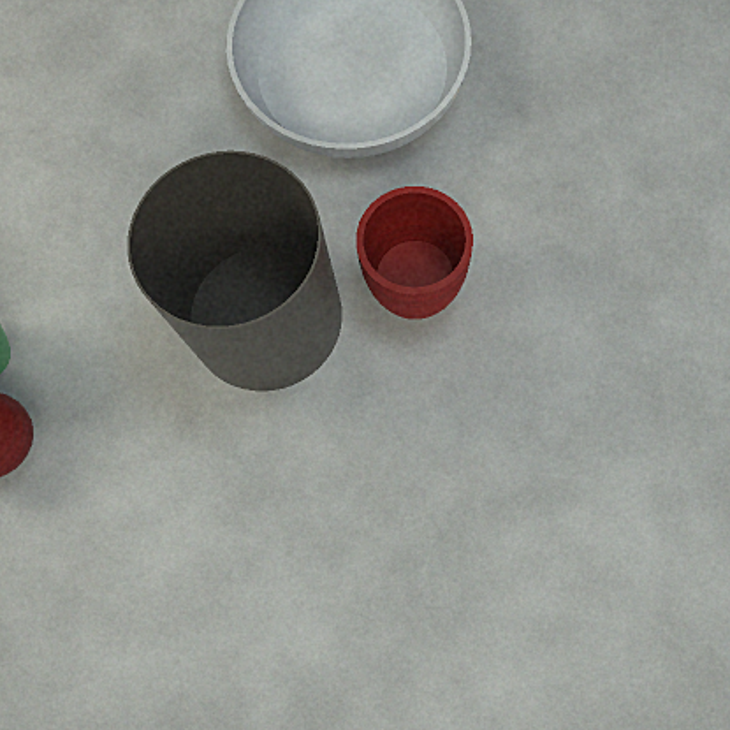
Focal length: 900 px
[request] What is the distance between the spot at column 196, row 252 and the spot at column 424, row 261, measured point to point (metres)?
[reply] Approximately 0.118 m
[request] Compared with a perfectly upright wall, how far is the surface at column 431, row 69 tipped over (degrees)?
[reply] Approximately 90 deg
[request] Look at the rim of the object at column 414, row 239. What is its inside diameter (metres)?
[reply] Approximately 0.049 m
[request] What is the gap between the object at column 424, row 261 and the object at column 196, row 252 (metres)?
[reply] Approximately 0.013 m
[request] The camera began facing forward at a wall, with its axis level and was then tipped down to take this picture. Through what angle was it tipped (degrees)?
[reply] Approximately 74 deg
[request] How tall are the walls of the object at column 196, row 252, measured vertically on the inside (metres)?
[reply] Approximately 0.103 m
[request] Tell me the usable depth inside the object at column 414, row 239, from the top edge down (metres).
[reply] Approximately 0.050 m
